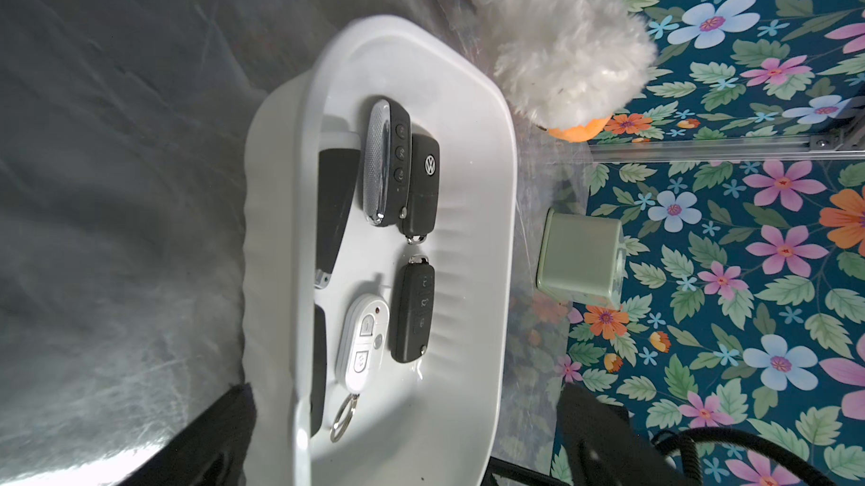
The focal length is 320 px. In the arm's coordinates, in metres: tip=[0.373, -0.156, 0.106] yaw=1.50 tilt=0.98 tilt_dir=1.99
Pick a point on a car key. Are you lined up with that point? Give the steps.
Car key: pixel (416, 286)
Going straight down, the gripper lands at: (260, 327)
Error right in the image ≈ 0.096 m
Error up in the image ≈ 0.001 m
Image right, in the arm's axes = (cos(yaw), sin(yaw)) = (cos(1.50), sin(1.50)) = (0.071, 0.997)
Image up, in the arm's axes = (-sin(yaw), cos(yaw)) = (-0.997, 0.071)
Move = error right * image right + error up * image up = 0.096 * (0.071, 0.997) + 0.001 * (-0.997, 0.071) = (0.006, 0.096) m
New position = tip + move = (0.373, -0.156) + (0.006, 0.096) = (0.379, -0.060) m
Length of the move = sqrt(0.006^2 + 0.096^2) = 0.096 m
Lined up (within 0.02 m)? 0.096 >= 0.02, so no
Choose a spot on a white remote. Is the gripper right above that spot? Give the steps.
White remote: pixel (363, 345)
Going straight down, the gripper lands at: (260, 327)
Error right in the image ≈ 0.056 m
Error up in the image ≈ -0.025 m
Image right, in the arm's axes = (cos(yaw), sin(yaw)) = (cos(1.50), sin(1.50)) = (0.071, 0.997)
Image up, in the arm's axes = (-sin(yaw), cos(yaw)) = (-0.997, 0.071)
Move = error right * image right + error up * image up = 0.056 * (0.071, 0.997) + (-0.025) * (-0.997, 0.071) = (0.029, 0.054) m
New position = tip + move = (0.373, -0.156) + (0.029, 0.054) = (0.402, -0.102) m
Length of the move = sqrt(0.029^2 + 0.054^2) = 0.061 m
Lined up (within 0.02 m)? 0.061 >= 0.02, so no
